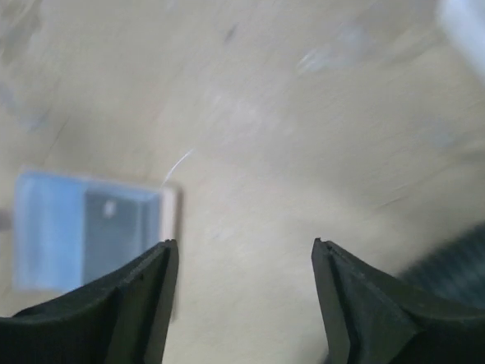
How far apart sideways are the gripper tips and the holder at pixel (93,228), and in what direction, in metres? Number only. Use signs: + is right. -> -0.120
how far in front of the tool tip is the holder at pixel (93,228), along the approach
I need it in metres. Number only. -> 0.094
